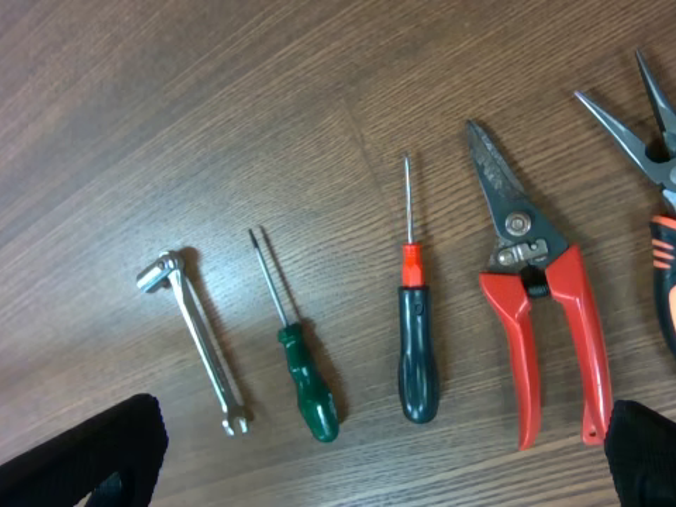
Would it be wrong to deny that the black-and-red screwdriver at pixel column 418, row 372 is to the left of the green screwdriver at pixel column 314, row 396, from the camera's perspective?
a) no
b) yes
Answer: a
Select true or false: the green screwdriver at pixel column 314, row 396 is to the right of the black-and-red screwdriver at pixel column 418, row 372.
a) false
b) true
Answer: a
